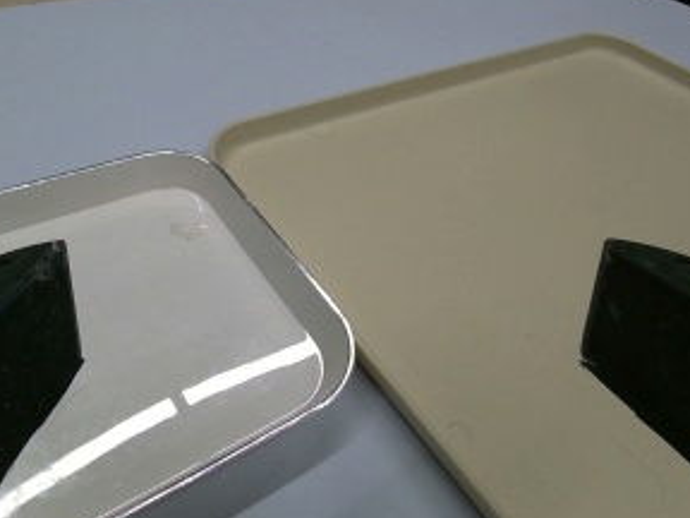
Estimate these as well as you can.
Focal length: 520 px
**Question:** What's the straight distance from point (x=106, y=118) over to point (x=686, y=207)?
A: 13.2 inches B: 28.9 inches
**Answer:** A

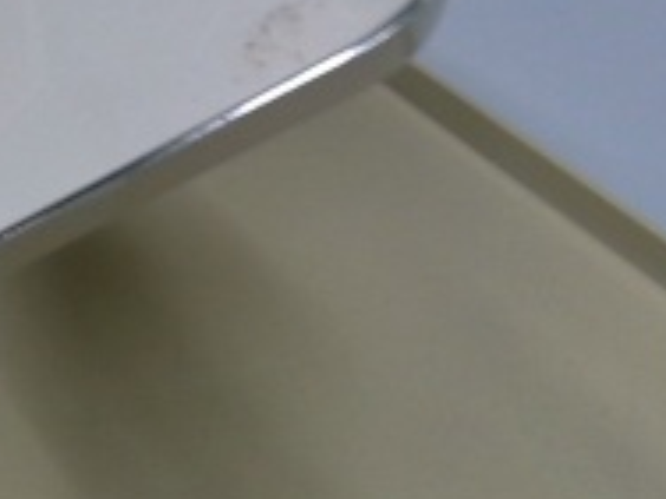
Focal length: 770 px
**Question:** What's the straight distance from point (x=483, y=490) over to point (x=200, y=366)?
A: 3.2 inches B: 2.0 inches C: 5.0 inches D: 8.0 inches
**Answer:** A

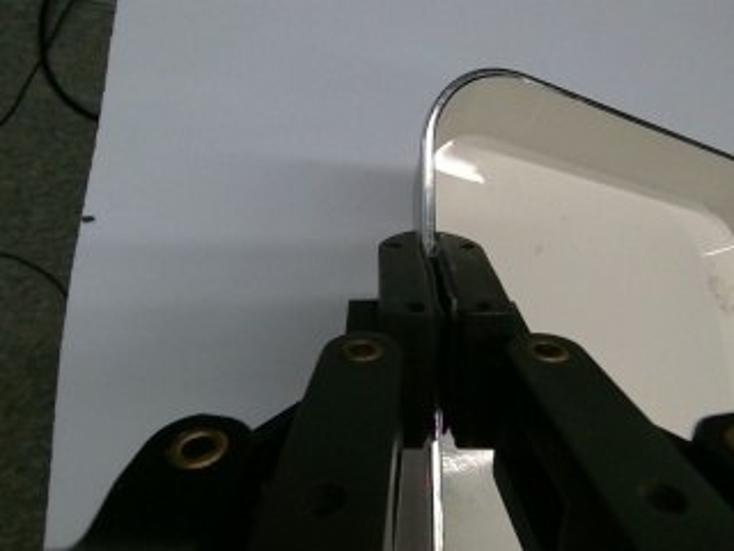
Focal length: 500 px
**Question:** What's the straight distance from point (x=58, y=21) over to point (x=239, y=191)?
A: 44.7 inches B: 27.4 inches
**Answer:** A

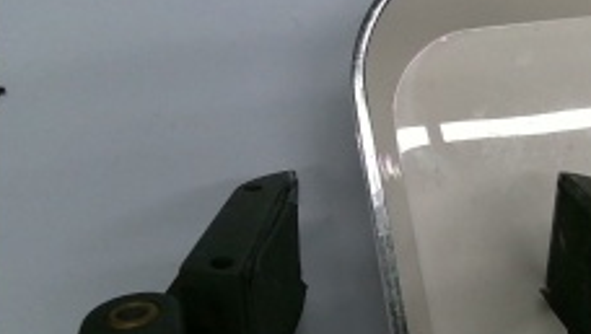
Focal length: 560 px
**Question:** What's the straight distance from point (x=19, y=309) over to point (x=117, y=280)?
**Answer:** 0.7 inches

